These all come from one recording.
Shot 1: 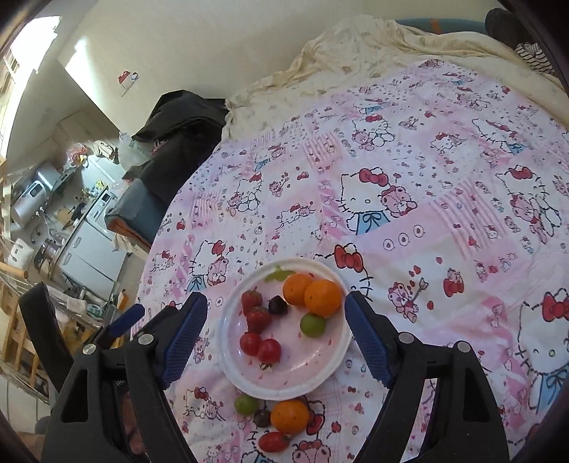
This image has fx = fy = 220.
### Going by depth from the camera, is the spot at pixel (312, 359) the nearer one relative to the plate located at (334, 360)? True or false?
False.

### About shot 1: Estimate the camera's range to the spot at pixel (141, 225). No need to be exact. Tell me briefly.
Estimated at 548 millimeters.

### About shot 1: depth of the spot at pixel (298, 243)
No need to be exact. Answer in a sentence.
It's 335 millimeters away.

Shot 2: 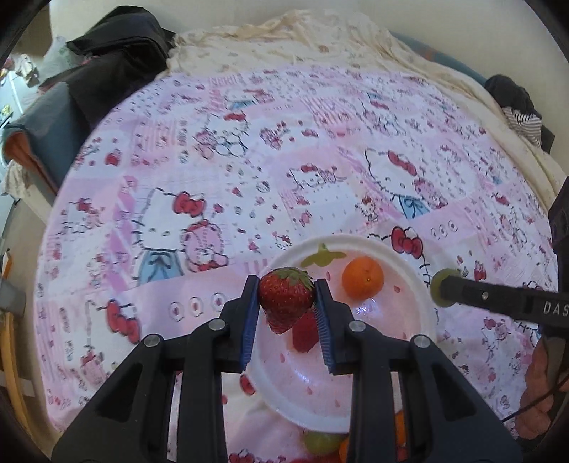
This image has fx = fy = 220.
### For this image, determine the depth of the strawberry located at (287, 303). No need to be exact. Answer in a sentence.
I'd say 103 millimeters.

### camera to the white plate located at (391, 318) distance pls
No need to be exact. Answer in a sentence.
It's roughly 204 millimeters from the lens.

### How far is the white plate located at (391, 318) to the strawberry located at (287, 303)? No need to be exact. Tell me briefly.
Around 164 millimeters.

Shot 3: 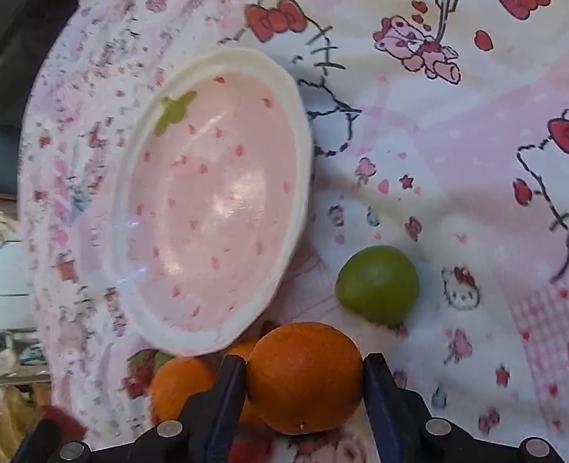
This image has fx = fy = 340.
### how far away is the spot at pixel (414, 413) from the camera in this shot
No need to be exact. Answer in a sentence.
The spot at pixel (414, 413) sits about 75 millimeters away.

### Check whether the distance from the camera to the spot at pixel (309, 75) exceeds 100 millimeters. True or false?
True.

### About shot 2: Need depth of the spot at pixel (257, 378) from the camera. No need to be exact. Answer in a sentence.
Its depth is about 149 millimeters.

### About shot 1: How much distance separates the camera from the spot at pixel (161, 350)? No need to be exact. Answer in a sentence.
It's 67 millimeters away.

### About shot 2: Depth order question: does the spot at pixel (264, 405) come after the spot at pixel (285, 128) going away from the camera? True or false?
False.

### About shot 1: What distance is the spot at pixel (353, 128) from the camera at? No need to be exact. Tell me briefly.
About 440 millimeters from the camera.

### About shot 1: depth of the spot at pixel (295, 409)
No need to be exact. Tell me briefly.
180 millimeters or so.

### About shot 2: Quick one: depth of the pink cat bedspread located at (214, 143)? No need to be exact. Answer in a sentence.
The camera is 314 millimeters from the pink cat bedspread located at (214, 143).

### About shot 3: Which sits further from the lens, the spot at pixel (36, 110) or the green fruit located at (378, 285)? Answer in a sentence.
The spot at pixel (36, 110) is deeper.

